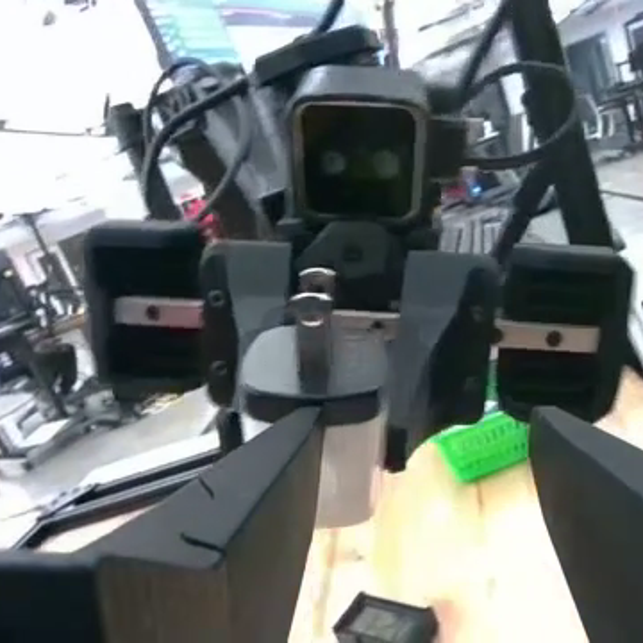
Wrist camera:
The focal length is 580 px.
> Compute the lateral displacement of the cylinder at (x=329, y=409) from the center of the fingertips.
0.019 m to the left, approximately.
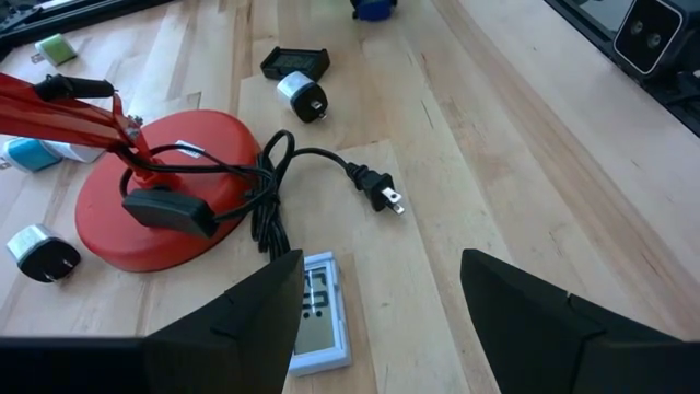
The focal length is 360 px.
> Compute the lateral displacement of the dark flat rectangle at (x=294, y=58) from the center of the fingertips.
0.069 m to the left, approximately.
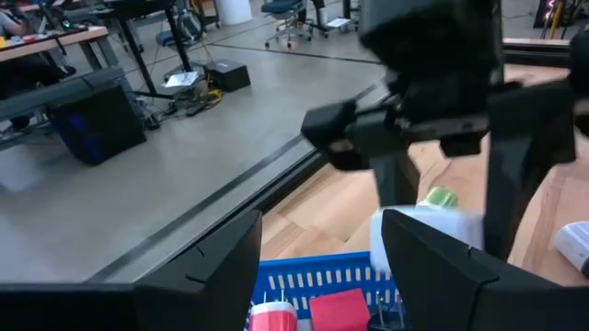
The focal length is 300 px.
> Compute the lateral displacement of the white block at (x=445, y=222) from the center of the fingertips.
0.049 m to the right, approximately.
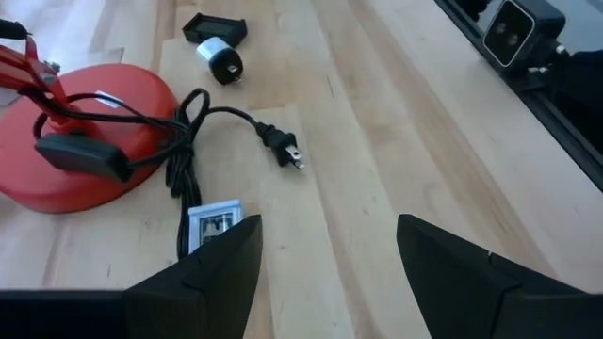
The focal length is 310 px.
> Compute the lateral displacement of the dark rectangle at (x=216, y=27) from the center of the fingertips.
0.107 m to the left, approximately.
